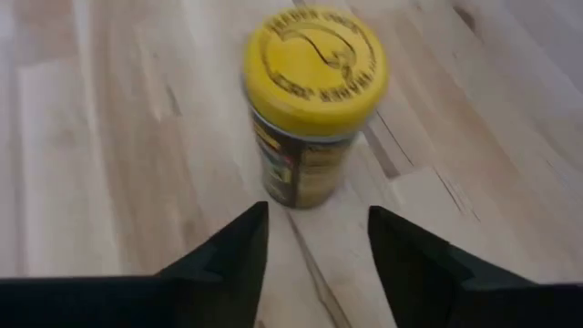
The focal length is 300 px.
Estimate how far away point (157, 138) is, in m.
0.203
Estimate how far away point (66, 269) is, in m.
0.170
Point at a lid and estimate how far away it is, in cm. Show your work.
Location: (316, 69)
Edge pixels: (244, 71), (387, 71)
Span in pixels = 387 − 244 = 143 px
Actual span ≈ 4.5 cm
Distance from the camera = focal length × actual span / span in pixels = 300 × 4.5 / 143 = 9.4 cm
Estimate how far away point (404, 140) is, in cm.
20.7
